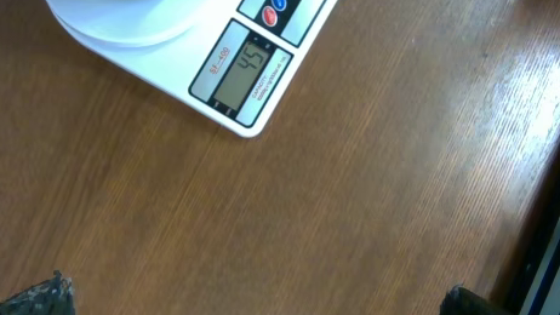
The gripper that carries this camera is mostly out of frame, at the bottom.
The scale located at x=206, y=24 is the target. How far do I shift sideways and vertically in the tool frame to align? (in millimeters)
42 left, then 38 up
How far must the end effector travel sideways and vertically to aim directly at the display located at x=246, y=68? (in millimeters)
12 left, then 8 up
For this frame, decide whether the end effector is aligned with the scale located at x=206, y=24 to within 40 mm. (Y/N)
N.
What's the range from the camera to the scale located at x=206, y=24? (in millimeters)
297
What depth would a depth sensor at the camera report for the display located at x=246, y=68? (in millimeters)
299
